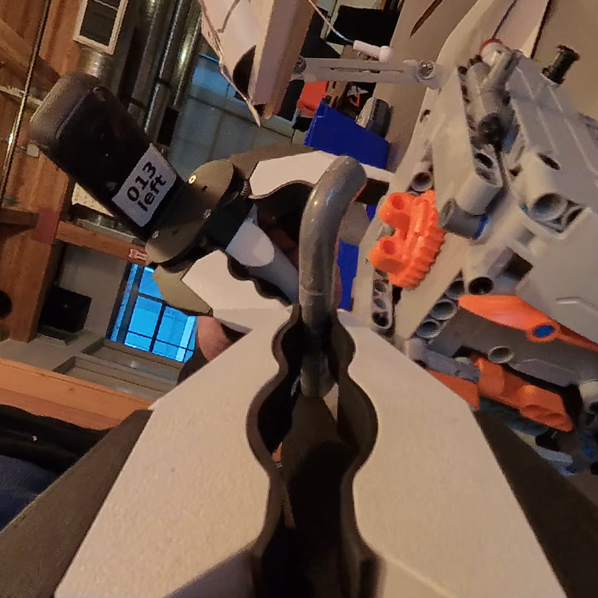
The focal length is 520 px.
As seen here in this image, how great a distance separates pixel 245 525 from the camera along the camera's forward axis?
0.229 feet

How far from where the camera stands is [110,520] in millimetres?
71

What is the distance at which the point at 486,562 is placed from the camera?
64 mm

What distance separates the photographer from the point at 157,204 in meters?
0.320

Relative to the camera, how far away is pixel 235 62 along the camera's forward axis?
1.590 feet

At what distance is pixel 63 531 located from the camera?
0.227 feet

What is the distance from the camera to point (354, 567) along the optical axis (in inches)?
2.71

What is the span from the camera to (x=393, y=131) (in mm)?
709

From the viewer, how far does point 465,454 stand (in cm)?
8.2
